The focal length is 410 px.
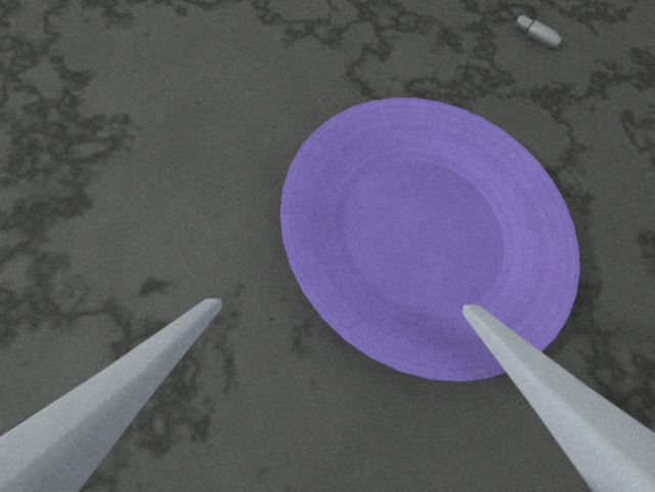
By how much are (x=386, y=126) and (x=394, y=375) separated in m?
0.174

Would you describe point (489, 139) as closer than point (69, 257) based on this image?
No

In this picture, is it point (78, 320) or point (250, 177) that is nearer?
point (78, 320)

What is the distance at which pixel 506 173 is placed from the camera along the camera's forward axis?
0.997 feet

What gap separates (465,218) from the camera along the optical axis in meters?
0.293

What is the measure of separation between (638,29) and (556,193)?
0.907ft

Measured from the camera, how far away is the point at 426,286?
0.878 feet

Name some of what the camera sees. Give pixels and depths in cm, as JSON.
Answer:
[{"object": "plate", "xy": [427, 236], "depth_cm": 28.3}, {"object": "plug", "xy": [538, 32], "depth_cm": 37.8}]

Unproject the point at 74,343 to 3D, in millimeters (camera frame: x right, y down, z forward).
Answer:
(-139, 54, 225)

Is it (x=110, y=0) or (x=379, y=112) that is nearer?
(x=379, y=112)

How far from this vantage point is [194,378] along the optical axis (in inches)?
8.98

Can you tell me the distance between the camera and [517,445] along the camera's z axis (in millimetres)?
241

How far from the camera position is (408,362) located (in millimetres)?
230

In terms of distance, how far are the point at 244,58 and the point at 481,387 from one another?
0.293 m

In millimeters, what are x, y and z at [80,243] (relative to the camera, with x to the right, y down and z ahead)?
(-149, -2, 247)

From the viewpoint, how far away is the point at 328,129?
11.20 inches

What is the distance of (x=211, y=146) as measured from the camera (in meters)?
0.289

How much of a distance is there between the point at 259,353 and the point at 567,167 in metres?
0.282
